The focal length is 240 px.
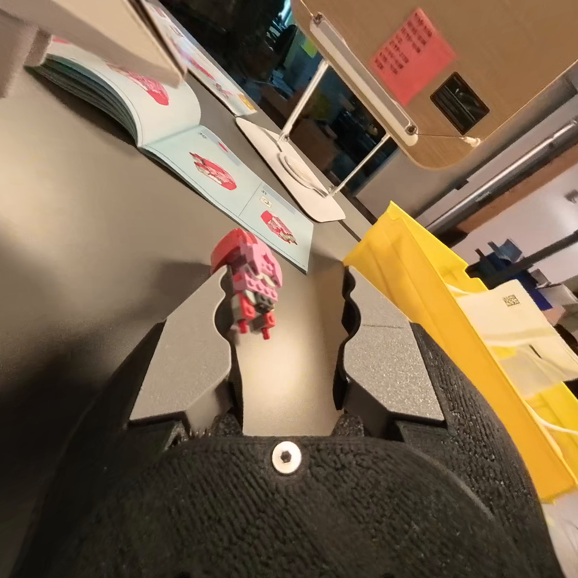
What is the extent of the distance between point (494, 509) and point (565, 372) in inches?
12.16

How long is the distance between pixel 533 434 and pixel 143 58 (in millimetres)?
263

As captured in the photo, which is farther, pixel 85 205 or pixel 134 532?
pixel 85 205

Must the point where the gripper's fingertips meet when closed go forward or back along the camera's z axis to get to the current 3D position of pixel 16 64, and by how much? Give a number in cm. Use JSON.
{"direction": "back", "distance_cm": 7.2}

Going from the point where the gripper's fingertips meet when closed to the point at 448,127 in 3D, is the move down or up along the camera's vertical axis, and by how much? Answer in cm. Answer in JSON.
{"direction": "up", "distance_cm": 21.1}

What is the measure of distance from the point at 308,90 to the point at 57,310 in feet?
1.488

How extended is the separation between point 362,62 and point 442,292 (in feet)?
1.123

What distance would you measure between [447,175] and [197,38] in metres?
3.721

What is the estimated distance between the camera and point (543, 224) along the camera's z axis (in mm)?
3793

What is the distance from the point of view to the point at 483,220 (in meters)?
2.416

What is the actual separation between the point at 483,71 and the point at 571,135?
2809mm

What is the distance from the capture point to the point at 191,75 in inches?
15.19

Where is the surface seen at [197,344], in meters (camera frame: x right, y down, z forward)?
(-0.031, 0.019, 0.082)

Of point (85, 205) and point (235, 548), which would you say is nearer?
point (235, 548)

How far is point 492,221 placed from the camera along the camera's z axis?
3.831 metres

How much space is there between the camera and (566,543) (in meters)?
0.304

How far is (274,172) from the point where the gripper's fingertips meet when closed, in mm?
292

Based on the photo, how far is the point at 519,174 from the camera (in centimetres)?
220.2

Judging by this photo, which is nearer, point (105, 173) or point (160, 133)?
point (105, 173)

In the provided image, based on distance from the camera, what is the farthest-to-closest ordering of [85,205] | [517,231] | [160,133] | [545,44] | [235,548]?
1. [517,231]
2. [545,44]
3. [160,133]
4. [85,205]
5. [235,548]

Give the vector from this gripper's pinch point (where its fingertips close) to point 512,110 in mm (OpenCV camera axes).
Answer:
(294, -221, 166)

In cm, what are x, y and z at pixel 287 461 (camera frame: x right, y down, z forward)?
(0.0, 3.8, 5.4)

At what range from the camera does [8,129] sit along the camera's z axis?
0.482 feet

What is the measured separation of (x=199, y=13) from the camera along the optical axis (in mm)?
2986

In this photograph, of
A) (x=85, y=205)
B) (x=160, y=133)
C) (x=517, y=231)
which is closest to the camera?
(x=85, y=205)

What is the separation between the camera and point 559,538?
11.82 inches

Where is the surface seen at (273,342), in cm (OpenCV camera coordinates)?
(-1.2, 4.2, 19.0)
